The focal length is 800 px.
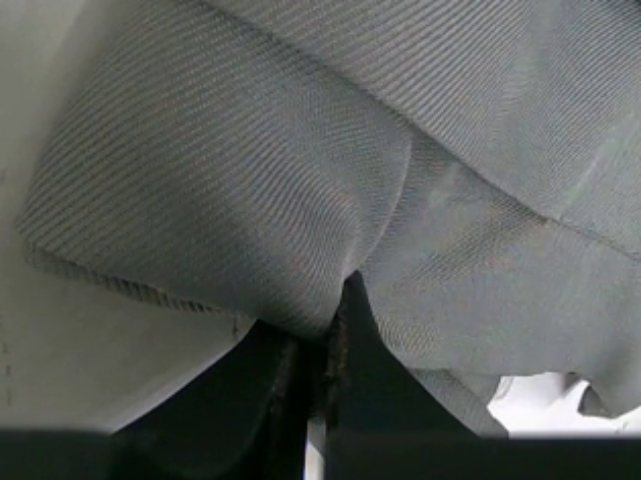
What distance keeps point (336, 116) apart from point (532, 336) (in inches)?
3.84

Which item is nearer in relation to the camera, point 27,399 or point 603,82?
point 27,399

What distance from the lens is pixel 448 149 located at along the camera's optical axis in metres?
0.13

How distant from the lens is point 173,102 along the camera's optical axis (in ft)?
0.34

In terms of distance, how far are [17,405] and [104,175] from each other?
4.1 cm

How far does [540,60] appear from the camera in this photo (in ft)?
0.47

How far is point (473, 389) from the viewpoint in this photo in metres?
0.20

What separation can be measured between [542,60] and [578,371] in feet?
0.34

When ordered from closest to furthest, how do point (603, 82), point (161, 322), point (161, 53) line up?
point (161, 53)
point (161, 322)
point (603, 82)

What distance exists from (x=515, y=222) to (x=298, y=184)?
65mm

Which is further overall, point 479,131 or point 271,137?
point 479,131

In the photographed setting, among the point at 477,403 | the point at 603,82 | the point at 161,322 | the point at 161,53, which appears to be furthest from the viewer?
the point at 477,403

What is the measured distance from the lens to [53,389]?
12.5 cm

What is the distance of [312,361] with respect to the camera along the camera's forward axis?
0.10 m

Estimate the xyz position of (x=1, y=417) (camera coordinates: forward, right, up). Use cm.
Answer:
(12.1, -4.7, -2.6)

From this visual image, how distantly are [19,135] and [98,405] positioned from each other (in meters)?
0.05

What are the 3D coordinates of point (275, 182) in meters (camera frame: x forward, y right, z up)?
(0.113, -0.006, 0.008)

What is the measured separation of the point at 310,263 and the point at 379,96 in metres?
0.03

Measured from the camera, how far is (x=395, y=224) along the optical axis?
0.14 m

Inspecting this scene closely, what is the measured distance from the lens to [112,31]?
10.5 cm

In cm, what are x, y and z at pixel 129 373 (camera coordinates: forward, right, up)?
(13.3, -3.1, -2.2)

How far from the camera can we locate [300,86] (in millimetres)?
110
